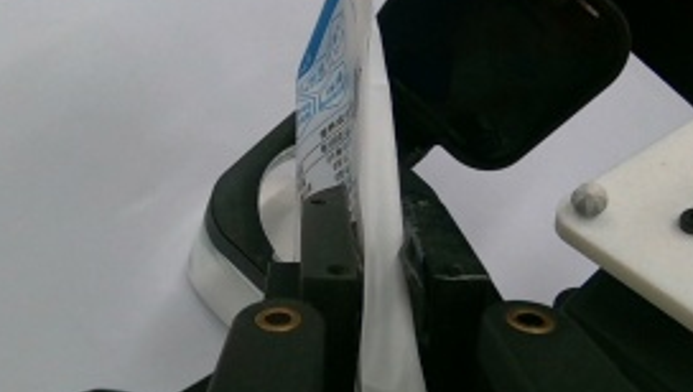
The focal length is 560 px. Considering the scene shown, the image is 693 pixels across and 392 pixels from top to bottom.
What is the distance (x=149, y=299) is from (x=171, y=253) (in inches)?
0.95

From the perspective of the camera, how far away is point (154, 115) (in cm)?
27.9

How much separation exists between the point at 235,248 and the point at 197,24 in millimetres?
182

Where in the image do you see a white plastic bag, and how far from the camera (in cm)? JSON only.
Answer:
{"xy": [373, 176], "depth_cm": 10.3}

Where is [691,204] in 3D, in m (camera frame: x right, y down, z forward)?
(0.083, 0.002, 0.138)

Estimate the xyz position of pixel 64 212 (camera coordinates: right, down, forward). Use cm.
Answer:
(-12.7, 0.7, 24.2)

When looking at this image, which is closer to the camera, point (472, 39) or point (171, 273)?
point (472, 39)

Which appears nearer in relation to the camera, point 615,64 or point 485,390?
point 485,390

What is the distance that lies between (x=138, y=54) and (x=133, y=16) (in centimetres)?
2.5

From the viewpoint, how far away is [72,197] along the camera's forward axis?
0.246 m

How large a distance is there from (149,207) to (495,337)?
0.713ft

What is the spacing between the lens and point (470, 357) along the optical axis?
0.083 m

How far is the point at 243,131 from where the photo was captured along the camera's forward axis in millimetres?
294

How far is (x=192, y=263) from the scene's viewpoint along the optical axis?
23.1cm

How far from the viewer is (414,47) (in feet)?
0.668

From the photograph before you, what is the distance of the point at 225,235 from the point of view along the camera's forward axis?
0.588 feet

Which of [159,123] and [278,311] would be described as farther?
[159,123]

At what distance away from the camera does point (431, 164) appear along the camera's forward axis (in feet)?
1.082
